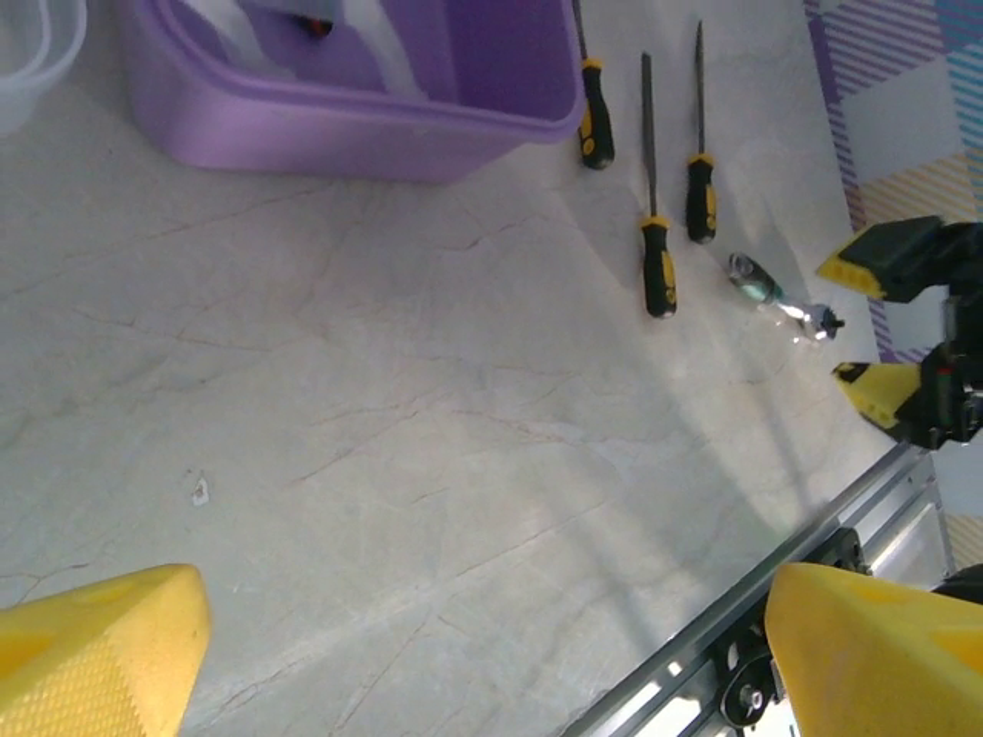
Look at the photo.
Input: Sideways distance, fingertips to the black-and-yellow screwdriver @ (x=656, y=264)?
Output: Right: 4.0 in
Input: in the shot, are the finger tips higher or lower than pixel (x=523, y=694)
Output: Higher
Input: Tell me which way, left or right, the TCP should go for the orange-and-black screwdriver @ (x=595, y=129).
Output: Right
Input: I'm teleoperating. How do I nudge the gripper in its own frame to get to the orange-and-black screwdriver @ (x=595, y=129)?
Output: Right: 2.4 in; up: 1.8 in; forward: 11.0 in
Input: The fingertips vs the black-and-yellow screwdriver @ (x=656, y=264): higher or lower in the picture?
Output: Lower
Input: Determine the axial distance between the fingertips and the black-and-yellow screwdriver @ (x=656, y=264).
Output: Approx. 10.7 in
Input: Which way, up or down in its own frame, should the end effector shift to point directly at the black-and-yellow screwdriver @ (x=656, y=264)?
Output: Down
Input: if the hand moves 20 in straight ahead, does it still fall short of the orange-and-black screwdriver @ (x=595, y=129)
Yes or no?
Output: No
